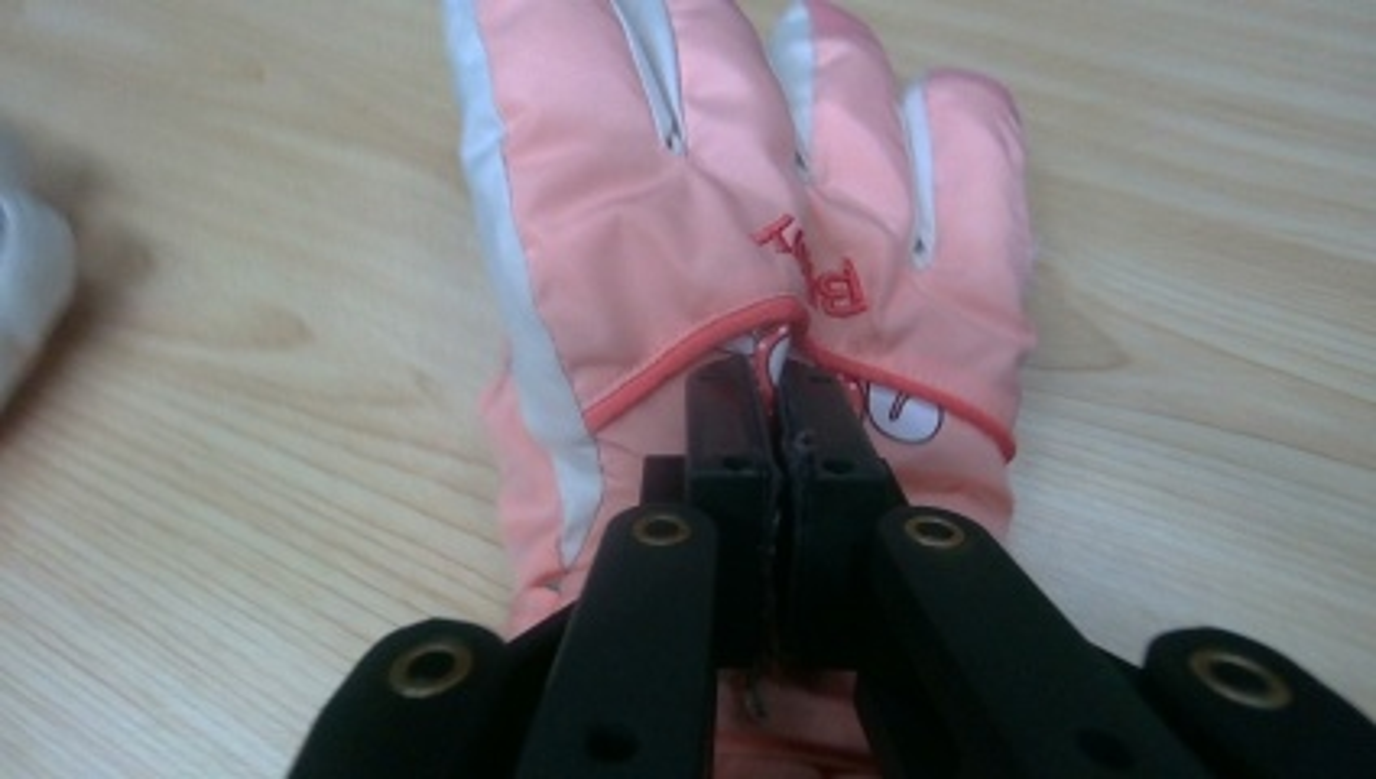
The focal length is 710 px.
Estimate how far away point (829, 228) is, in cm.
13.0
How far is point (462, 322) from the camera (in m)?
0.16
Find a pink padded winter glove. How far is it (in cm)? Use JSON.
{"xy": [718, 202], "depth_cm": 12.0}
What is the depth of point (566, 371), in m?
0.11
